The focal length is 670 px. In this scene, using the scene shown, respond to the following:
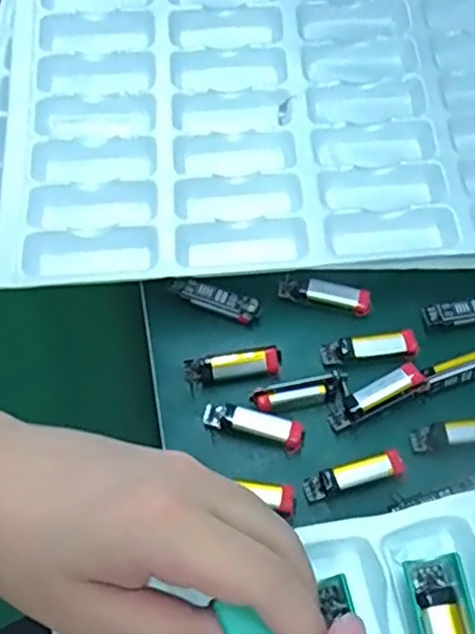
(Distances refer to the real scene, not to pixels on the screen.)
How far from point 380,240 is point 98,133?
0.790ft

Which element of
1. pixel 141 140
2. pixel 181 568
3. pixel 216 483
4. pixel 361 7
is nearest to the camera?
pixel 181 568

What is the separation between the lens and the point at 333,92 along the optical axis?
1.877 ft

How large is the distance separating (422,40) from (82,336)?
178.8 cm

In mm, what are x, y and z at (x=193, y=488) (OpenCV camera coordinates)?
(-15, 59, 226)

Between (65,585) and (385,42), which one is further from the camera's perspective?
(385,42)

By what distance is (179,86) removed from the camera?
57.3cm

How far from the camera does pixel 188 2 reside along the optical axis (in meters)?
0.619

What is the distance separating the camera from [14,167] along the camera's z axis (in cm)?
53.5

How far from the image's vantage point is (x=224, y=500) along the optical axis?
23.2 centimetres

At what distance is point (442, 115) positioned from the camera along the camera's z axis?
1.792ft

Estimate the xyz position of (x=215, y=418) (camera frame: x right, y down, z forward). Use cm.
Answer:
(-1.5, 7.1, 46.1)

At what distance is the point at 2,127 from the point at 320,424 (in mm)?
355

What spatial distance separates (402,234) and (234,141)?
155 millimetres

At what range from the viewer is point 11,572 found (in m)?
0.225

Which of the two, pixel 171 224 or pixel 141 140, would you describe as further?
pixel 141 140

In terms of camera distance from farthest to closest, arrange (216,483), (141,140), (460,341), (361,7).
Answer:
(361,7)
(141,140)
(460,341)
(216,483)

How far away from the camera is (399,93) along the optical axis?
564mm

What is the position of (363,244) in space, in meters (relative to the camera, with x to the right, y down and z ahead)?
(0.095, -0.053, 0.508)

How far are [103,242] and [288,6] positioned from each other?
27.6 cm

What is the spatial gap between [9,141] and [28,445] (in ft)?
1.167

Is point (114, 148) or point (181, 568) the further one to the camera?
point (114, 148)

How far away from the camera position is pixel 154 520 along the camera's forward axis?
0.211 meters
